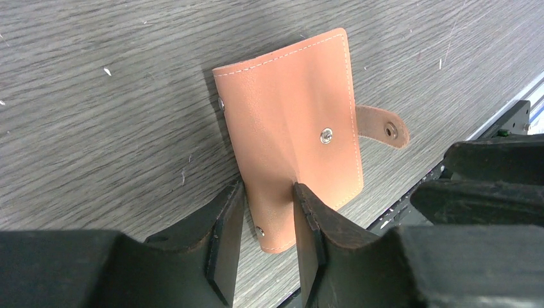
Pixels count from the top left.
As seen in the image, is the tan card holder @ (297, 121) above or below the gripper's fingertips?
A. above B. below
A

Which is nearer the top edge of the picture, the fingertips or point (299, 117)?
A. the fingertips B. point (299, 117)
B

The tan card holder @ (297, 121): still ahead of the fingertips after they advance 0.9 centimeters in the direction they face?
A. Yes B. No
A

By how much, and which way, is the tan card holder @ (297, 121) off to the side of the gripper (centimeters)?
Right: 1.6 centimeters.

